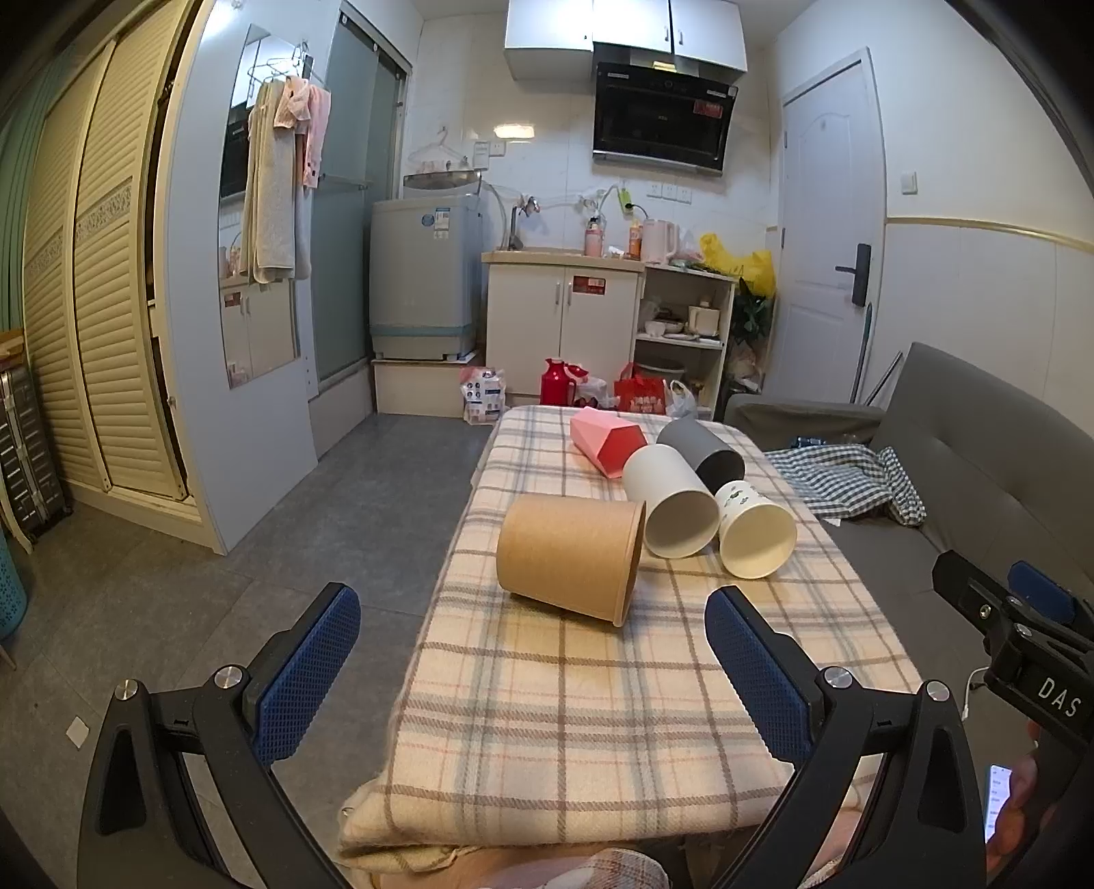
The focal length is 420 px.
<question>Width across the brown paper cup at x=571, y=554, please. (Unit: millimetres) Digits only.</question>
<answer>92</answer>
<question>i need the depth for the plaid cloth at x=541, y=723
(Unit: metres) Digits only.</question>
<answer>0.211</answer>
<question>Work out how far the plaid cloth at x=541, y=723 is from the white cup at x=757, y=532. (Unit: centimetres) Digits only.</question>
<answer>23.8</answer>
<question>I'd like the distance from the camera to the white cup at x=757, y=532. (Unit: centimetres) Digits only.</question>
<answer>32.2</answer>
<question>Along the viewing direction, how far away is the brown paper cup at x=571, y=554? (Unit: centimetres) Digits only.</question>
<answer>25.7</answer>
